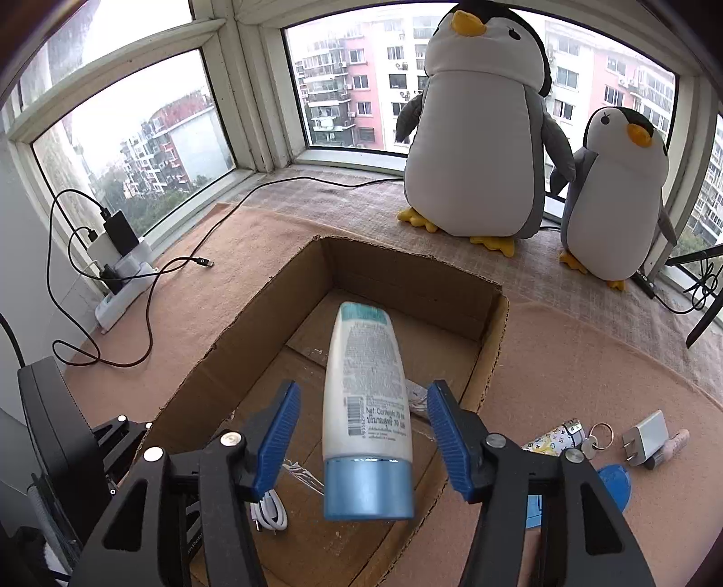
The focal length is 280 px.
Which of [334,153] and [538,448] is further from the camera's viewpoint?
[334,153]

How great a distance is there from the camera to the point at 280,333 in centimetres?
23.4

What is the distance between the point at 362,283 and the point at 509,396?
0.529 feet

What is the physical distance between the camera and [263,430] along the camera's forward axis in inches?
3.11

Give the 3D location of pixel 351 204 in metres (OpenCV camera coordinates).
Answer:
(-0.016, -0.159, 0.388)

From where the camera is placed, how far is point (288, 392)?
10.2 centimetres

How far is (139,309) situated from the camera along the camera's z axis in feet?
1.014

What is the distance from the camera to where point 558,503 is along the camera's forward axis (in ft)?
0.148

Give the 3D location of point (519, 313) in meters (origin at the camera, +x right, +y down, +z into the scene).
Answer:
(0.150, 0.000, 0.239)

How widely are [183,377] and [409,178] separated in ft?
1.112

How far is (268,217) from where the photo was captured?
390mm

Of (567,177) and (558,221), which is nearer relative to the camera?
(567,177)

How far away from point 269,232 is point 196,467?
1.147 feet

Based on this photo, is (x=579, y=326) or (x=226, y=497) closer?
(x=226, y=497)

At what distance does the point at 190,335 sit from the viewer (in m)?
0.269

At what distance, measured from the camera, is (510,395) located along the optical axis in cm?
19.4

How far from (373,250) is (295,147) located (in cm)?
42.7

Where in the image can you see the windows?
(135, 135)
